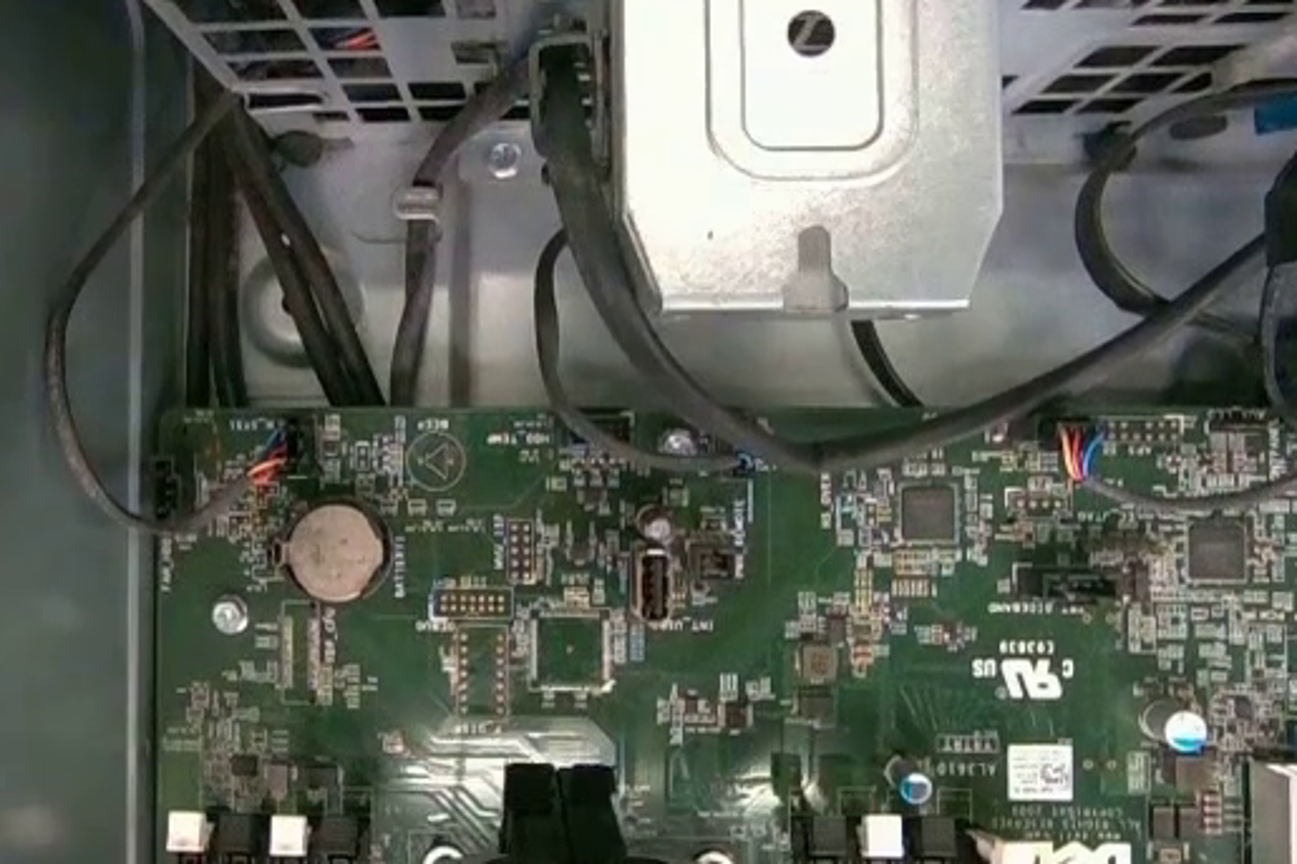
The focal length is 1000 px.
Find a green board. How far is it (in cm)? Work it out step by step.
Position in the image: (953, 618)
Opposite edges: (157, 653), (1290, 729)
Size in the image = √((1290 - 157)² + (729 - 653)²) = 1136 px
Real size ≈ 23.5 cm
Depth = focal length · real size / size in the image = 1000 · 23.5 / 1136 = 20.7 cm
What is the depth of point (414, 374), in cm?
22.5
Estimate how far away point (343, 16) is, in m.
0.17
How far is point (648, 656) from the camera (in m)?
0.21
